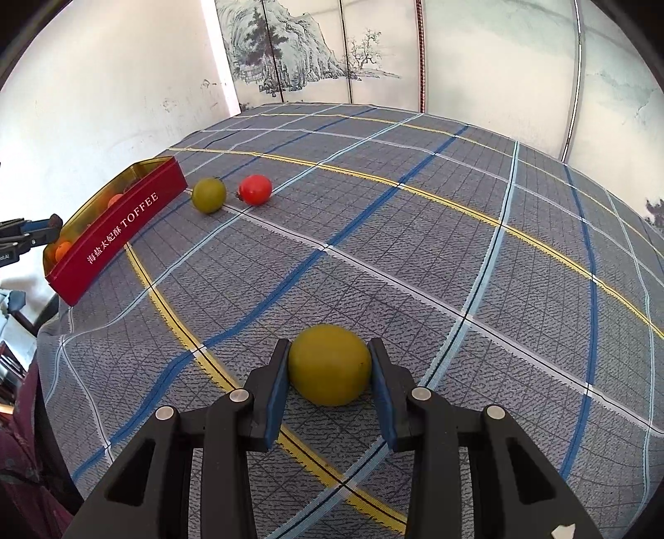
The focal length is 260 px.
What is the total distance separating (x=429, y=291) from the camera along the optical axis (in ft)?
0.485

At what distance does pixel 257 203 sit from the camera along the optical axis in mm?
227

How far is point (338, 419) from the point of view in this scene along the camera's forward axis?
106 mm

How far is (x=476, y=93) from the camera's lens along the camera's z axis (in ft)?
1.701

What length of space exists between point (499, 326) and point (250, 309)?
0.153 metres

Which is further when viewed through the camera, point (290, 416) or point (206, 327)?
point (206, 327)

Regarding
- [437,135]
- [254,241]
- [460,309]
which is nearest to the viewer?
[460,309]

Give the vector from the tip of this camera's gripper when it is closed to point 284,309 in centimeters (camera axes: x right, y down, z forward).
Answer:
(-2.8, -2.0, 2.2)

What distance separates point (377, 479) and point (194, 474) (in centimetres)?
9.7

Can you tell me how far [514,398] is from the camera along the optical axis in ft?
0.316

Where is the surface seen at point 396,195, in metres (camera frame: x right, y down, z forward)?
(0.061, -0.078, 0.219)

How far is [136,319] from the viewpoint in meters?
0.158

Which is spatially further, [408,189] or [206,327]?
[408,189]

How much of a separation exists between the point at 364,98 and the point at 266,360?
1.175 meters

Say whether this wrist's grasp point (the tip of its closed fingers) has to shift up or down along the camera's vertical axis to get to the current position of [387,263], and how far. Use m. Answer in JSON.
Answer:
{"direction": "up", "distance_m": 0.049}

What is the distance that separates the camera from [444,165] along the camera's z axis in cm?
25.5

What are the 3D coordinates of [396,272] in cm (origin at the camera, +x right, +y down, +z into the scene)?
(4.3, -0.6, 16.1)

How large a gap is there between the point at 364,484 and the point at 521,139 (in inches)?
34.75

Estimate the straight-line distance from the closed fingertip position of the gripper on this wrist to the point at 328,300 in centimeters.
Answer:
3.4

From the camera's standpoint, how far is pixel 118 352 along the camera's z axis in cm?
13.7

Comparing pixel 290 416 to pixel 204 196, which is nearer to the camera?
pixel 290 416

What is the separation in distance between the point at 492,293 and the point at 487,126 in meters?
0.758

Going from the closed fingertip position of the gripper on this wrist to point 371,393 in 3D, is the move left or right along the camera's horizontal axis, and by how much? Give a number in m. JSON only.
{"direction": "right", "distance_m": 0.018}

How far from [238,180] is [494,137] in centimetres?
44.0

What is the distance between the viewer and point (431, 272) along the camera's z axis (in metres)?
0.157

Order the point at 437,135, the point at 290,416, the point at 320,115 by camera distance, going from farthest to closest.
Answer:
the point at 320,115, the point at 437,135, the point at 290,416

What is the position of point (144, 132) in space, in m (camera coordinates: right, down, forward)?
(-1.223, -0.985, 1.136)
